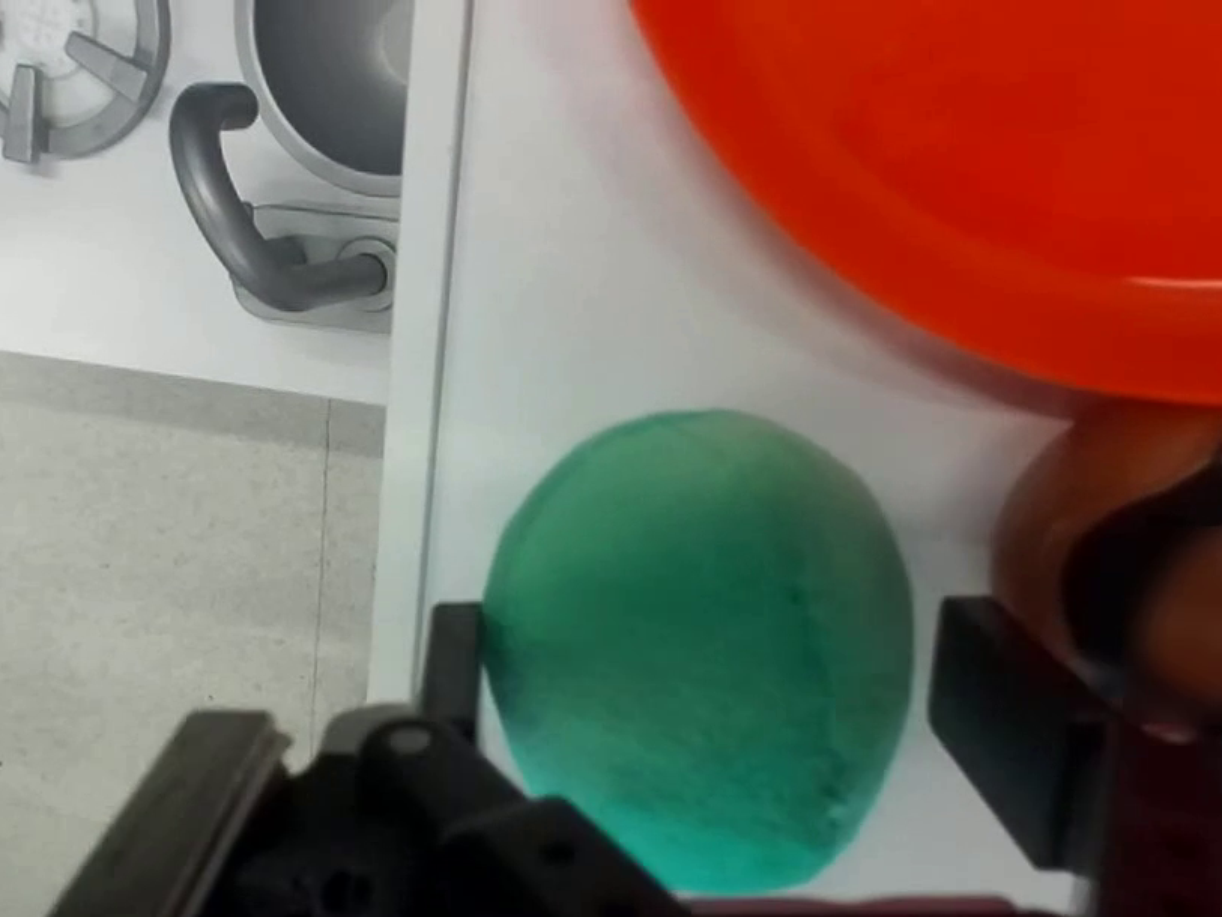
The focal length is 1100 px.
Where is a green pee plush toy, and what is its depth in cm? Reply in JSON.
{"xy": [699, 588], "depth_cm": 14.4}
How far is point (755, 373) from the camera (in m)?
0.184
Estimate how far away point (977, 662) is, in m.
0.153
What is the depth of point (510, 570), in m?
0.154
